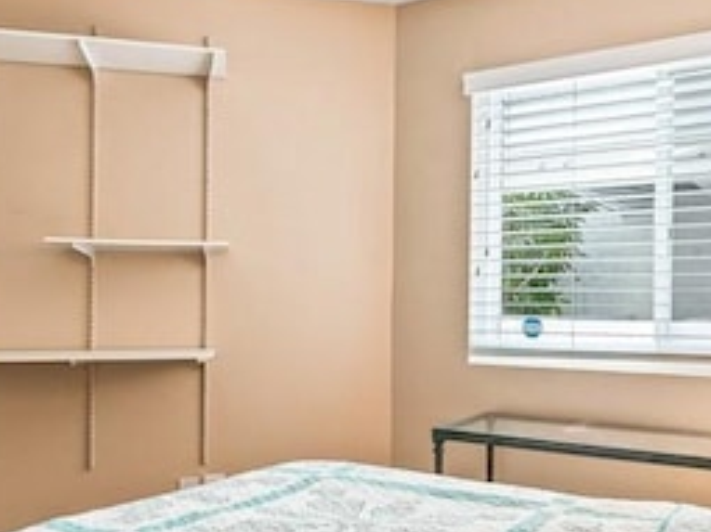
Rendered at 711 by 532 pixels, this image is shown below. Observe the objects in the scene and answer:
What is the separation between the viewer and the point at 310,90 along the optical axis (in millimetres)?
3321

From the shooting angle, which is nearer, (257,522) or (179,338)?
(257,522)

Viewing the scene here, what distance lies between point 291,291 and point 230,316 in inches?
10.6

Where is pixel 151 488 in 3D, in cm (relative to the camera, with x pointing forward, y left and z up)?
(310, 79, -91)

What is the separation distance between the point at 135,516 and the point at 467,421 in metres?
1.47

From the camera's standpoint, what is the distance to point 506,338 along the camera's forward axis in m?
2.99

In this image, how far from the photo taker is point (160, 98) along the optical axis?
127 inches

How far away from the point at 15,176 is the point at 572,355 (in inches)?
87.6

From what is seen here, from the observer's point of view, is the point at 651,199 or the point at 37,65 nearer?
the point at 651,199

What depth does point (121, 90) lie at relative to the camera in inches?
126

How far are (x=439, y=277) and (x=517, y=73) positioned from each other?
2.81 feet

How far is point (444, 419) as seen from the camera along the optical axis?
3076 mm

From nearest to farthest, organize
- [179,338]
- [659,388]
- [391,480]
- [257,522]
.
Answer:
1. [257,522]
2. [391,480]
3. [659,388]
4. [179,338]

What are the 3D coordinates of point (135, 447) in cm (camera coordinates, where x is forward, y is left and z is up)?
(312, 86, -74)

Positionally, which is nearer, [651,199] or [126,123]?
[651,199]

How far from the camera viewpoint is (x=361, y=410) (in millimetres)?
3243

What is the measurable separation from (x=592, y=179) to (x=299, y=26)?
139 centimetres

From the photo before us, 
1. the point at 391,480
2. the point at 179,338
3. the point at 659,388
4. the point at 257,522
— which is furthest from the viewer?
the point at 179,338

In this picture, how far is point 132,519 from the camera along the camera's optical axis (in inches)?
63.8

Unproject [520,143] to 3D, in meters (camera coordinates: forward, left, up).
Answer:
(3.02, -0.67, 0.47)

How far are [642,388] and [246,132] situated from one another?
187 centimetres

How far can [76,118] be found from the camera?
318 centimetres

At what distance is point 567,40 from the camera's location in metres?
2.88
